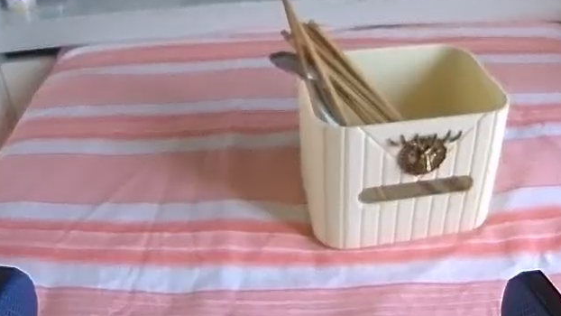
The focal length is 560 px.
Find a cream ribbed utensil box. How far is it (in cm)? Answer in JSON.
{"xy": [423, 174], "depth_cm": 42.4}
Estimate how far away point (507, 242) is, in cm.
44.8
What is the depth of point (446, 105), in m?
0.515
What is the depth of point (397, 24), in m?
0.834
